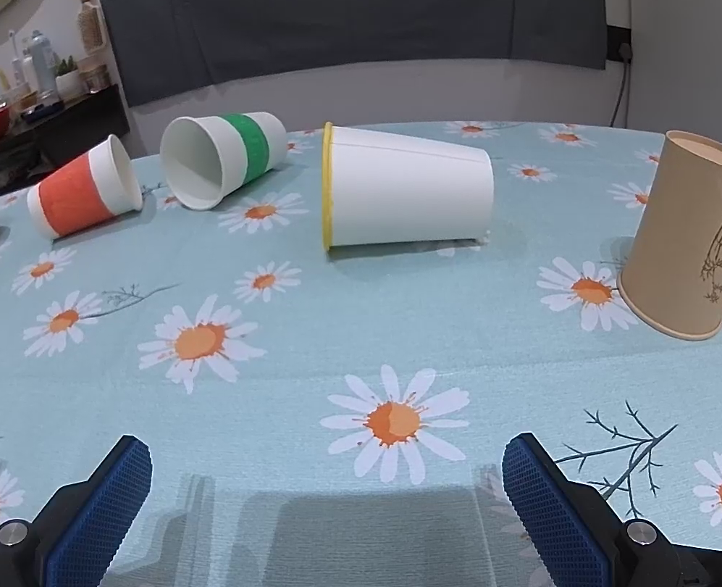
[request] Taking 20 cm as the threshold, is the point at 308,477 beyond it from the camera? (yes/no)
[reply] no
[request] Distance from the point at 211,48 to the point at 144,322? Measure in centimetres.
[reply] 88.1 cm
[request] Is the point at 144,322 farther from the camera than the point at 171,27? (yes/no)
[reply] no
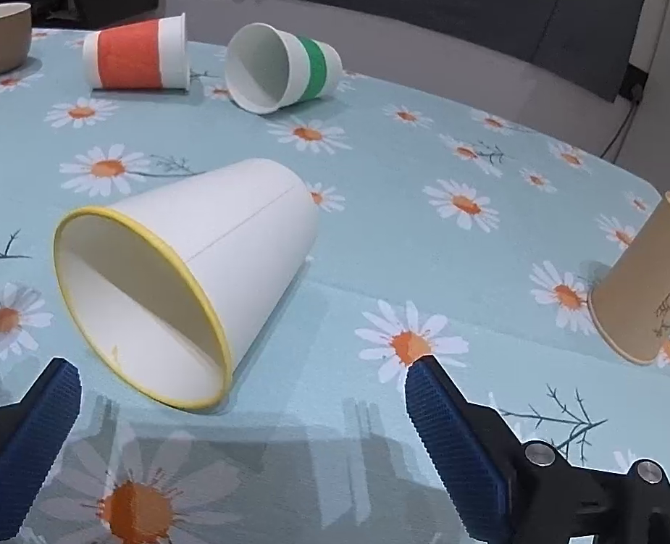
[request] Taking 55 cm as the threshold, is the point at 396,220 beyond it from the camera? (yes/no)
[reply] no
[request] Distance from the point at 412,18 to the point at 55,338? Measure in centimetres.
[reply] 97.4 cm
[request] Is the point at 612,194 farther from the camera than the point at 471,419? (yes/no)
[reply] yes
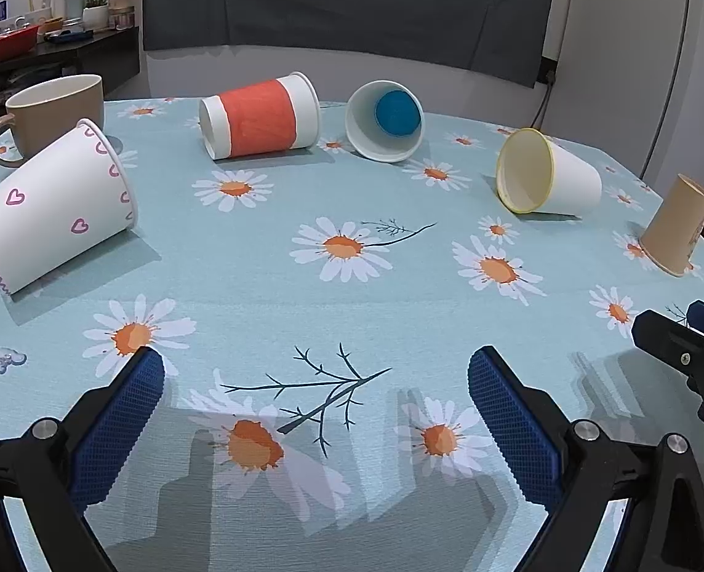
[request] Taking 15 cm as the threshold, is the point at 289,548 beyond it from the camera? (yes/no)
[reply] no
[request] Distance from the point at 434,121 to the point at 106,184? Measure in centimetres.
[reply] 42.9 cm
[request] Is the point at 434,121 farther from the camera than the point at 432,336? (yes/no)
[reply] yes
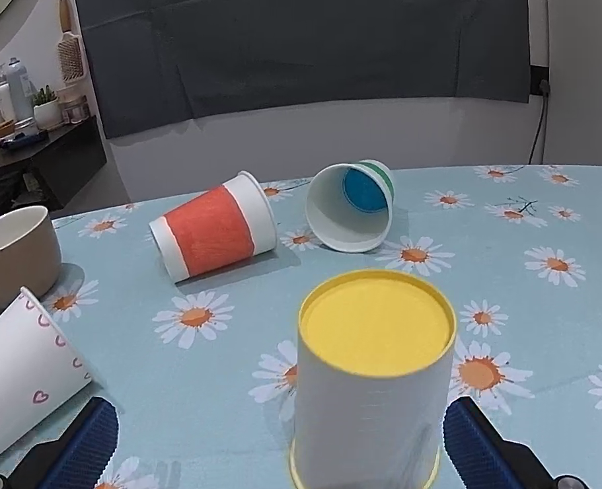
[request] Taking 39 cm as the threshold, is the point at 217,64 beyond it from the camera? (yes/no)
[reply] yes
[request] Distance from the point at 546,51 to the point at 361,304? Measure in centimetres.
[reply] 120.6 cm
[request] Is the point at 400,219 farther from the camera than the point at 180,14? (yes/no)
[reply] no
